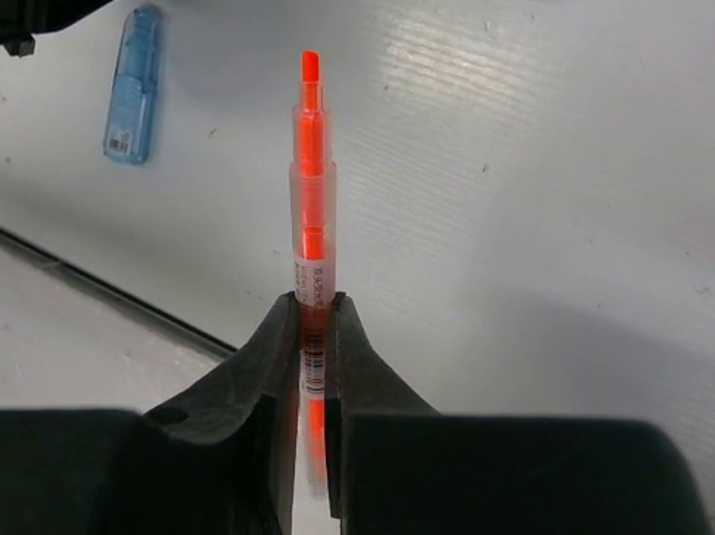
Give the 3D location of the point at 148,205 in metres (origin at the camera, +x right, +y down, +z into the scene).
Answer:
(-0.121, -0.036, 0.329)

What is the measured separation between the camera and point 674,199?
0.233 m

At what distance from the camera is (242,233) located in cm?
31.0

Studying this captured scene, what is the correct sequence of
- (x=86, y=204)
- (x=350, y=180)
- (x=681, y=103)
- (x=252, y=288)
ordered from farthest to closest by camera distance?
1. (x=86, y=204)
2. (x=252, y=288)
3. (x=350, y=180)
4. (x=681, y=103)

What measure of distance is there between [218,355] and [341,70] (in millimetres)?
170

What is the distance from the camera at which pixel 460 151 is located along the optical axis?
0.852 ft

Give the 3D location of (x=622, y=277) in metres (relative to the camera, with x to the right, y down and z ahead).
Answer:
(0.111, 0.004, 0.245)

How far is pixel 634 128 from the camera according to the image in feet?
0.764

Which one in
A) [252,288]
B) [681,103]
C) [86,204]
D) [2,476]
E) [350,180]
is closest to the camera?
[2,476]

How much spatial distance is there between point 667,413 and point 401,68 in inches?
7.43

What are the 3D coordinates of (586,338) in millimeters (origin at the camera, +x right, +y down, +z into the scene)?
(99, 30, 256)

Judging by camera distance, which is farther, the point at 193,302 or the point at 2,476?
the point at 193,302

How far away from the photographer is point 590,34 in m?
0.232

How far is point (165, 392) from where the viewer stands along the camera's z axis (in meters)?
0.344

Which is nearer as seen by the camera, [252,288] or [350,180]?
[350,180]

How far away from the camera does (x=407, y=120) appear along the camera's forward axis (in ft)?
0.872

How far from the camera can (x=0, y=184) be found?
0.371 metres

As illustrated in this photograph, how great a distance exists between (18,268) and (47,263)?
0.022 meters

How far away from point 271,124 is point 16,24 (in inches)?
4.71

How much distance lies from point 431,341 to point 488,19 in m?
0.148

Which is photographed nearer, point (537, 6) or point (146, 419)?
point (146, 419)

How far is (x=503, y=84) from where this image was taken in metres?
0.248

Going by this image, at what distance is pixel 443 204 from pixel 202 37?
0.509 feet
